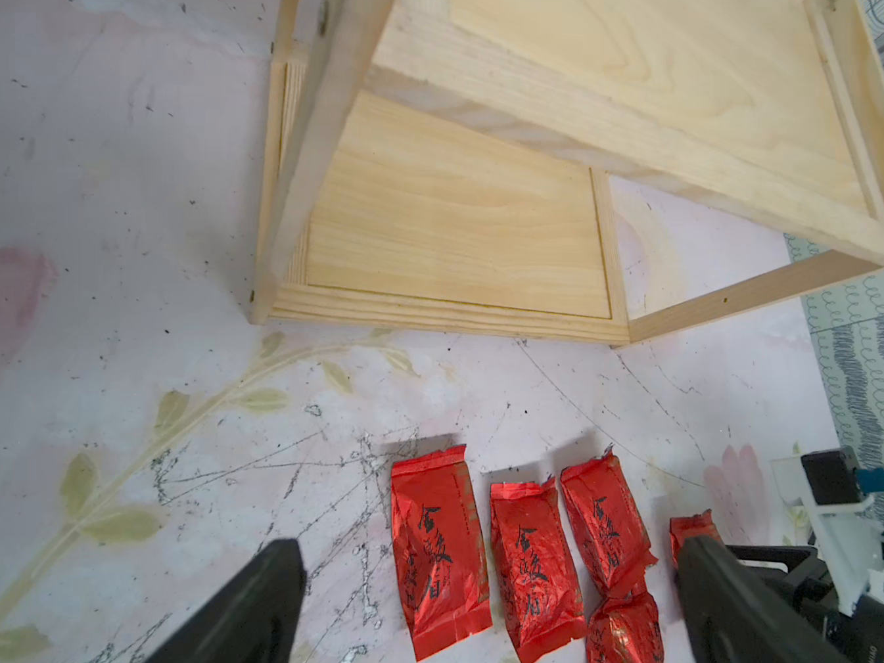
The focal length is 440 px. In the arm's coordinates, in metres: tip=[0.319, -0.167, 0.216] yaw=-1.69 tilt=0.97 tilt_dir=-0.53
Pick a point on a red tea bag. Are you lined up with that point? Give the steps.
Red tea bag: at (440, 554)
Going straight down, the gripper lands at: (317, 527)
Error right in the image ≈ 0.066 m
Error up in the image ≈ -0.014 m
Image right, in the arm's axes = (cos(yaw), sin(yaw)) = (cos(-1.69), sin(-1.69)) = (-0.119, -0.993)
Image up, in the arm's axes = (-sin(yaw), cos(yaw)) = (0.993, -0.119)
Move = error right · image right + error up · image up = 0.066 · (-0.119, -0.993) + (-0.014) · (0.993, -0.119) = (-0.022, -0.064) m
New position = tip + move = (0.319, -0.167) + (-0.022, -0.064) = (0.297, -0.231) m
Length of the move = √((-0.022)² + (-0.064)²) = 0.068 m
Lined up (within 0.02 m)? 0.068 ≥ 0.02, so no
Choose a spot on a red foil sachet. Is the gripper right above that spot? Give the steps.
Red foil sachet: at (610, 531)
Going straight down, the gripper lands at: (317, 527)
Error right in the image ≈ 0.206 m
Error up in the image ≈ -0.007 m
Image right, in the arm's axes = (cos(yaw), sin(yaw)) = (cos(-1.69), sin(-1.69)) = (-0.119, -0.993)
Image up, in the arm's axes = (-sin(yaw), cos(yaw)) = (0.993, -0.119)
Move = error right · image right + error up · image up = 0.206 · (-0.119, -0.993) + (-0.007) · (0.993, -0.119) = (-0.031, -0.204) m
New position = tip + move = (0.319, -0.167) + (-0.031, -0.204) = (0.288, -0.371) m
Length of the move = √((-0.031)² + (-0.204)²) = 0.206 m
Lined up (within 0.02 m)? 0.206 ≥ 0.02, so no
